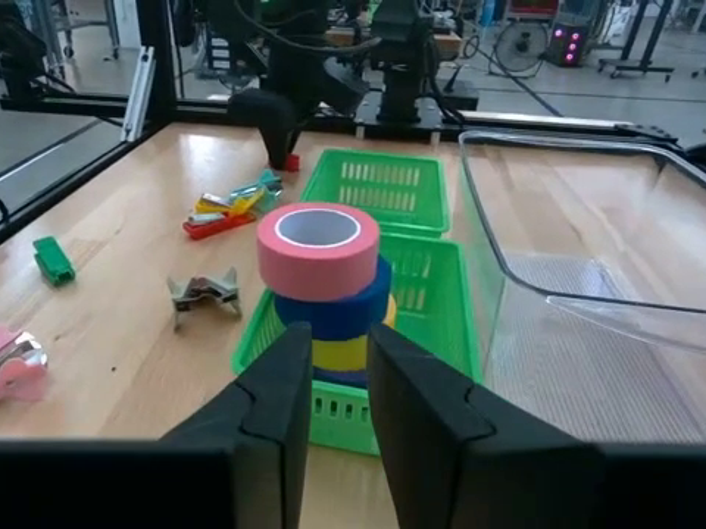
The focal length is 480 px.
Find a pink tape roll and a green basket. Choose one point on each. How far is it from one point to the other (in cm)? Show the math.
Pink tape roll: pixel (308, 276), depth ≈ 21.7 cm
Green basket: pixel (428, 279), depth ≈ 33.1 cm
Gap in the image plane ≈ 8.6 cm
Depth gap = 33.1 − 21.7 = 11.4 cm
Distance = √(gap in the image plane² + depth gap²) = √(8.6² + 11.4²) = 14.3 cm
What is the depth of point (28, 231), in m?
0.43
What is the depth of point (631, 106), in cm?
403.5
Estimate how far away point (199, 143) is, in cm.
65.4
